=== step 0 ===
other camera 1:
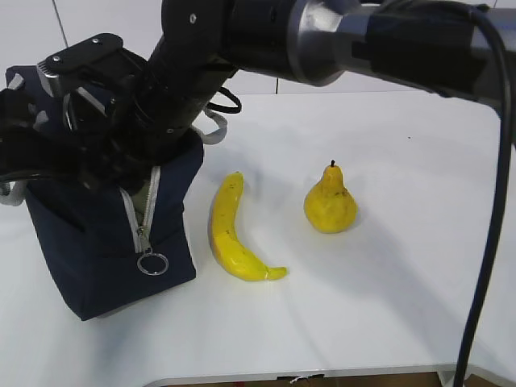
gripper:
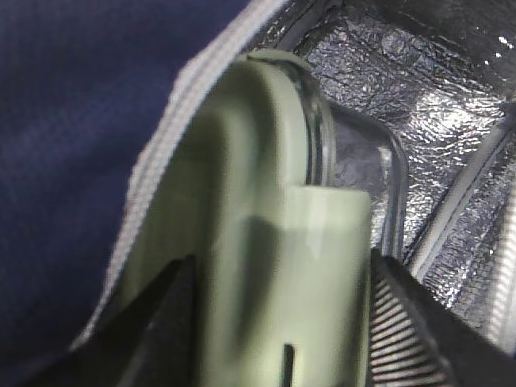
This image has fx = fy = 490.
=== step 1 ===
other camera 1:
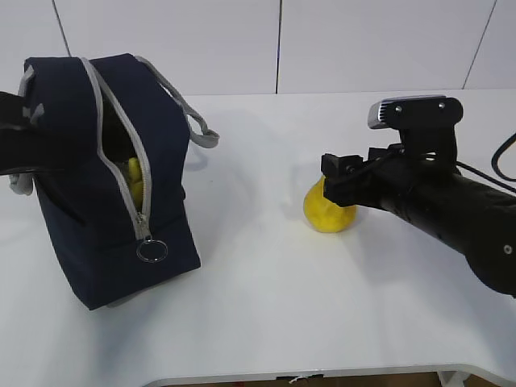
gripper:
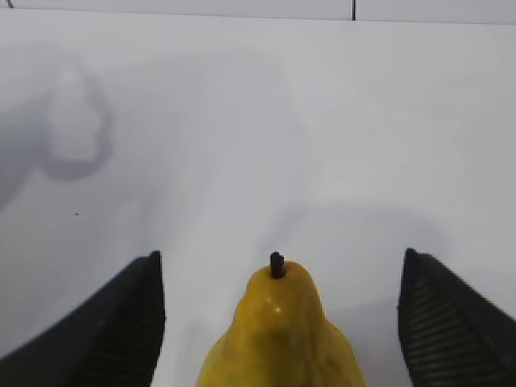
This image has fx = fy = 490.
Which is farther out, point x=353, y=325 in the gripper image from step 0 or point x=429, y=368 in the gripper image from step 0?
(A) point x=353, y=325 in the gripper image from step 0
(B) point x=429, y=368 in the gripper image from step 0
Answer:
A
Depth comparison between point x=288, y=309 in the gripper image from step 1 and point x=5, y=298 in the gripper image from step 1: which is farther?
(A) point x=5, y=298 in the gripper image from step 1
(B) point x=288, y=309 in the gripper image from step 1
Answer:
A
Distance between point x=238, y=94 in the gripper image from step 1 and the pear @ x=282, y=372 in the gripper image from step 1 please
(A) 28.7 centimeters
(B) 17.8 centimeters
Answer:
A
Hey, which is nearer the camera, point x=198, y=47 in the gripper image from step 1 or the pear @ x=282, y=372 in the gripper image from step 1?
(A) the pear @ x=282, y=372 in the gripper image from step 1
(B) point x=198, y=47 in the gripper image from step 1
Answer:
A
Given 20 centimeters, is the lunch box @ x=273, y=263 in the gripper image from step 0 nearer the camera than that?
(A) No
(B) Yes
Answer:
B
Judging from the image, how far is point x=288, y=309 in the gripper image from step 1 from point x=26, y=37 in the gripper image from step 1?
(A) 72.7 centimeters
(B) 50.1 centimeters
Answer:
B
